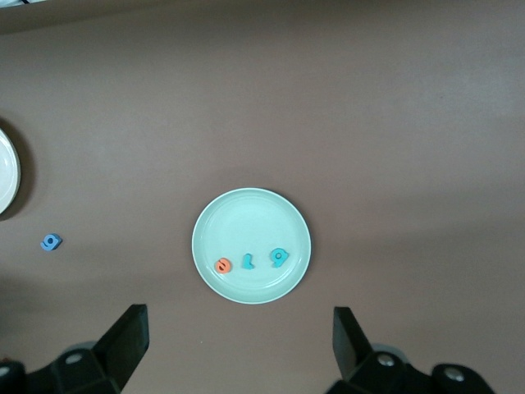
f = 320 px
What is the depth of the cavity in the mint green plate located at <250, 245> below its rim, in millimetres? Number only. 20
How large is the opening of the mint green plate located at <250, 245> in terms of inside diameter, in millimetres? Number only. 188
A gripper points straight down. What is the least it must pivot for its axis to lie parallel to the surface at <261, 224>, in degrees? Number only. 90
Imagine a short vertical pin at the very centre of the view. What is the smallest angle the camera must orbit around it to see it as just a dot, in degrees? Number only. 8
